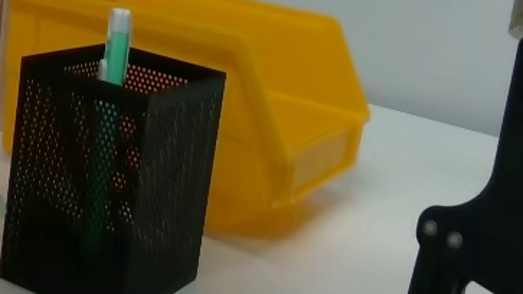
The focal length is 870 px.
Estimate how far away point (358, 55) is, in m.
0.918
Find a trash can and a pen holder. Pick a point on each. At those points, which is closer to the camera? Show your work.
Trash can: pixel (239, 105), depth ≈ 48.9 cm
Pen holder: pixel (111, 199), depth ≈ 38.6 cm
Compare the depths: 38.6 < 48.9
Answer: pen holder
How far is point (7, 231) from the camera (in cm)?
41.8
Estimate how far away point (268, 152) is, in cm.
48.3
